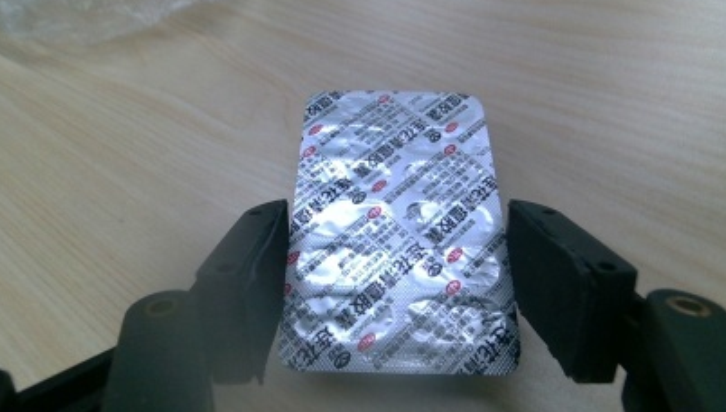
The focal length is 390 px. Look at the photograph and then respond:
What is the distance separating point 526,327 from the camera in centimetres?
9.7

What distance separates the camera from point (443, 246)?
87 millimetres

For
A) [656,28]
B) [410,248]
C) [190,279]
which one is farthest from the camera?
[656,28]

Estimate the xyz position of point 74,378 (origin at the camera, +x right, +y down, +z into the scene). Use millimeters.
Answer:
(-45, 27, 61)

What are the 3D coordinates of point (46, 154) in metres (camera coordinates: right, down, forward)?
(-0.137, -0.022, 0.167)

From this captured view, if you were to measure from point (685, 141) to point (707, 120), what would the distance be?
0.015 metres

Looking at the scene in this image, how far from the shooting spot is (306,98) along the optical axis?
0.556 feet

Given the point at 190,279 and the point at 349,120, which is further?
the point at 190,279

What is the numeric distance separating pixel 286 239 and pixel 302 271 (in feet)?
0.034

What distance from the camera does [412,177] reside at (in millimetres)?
95

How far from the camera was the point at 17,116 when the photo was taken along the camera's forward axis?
0.595 feet

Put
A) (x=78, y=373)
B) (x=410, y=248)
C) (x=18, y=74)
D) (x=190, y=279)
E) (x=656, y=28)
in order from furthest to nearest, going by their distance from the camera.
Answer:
1. (x=18, y=74)
2. (x=656, y=28)
3. (x=190, y=279)
4. (x=410, y=248)
5. (x=78, y=373)

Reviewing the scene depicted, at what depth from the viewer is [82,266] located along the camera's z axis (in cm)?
13.8

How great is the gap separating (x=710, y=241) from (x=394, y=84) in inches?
4.87

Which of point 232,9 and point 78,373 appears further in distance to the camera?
point 232,9

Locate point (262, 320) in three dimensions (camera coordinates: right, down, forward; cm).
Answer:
(-1.9, 2.2, 7.6)

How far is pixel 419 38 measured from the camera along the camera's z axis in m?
0.183

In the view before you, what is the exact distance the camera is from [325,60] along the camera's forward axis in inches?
7.13

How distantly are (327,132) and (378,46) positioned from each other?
99mm

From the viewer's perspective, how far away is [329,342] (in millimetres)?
78

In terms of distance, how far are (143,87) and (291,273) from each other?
149mm

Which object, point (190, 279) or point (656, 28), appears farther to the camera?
point (656, 28)

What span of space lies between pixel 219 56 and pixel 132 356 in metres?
0.169
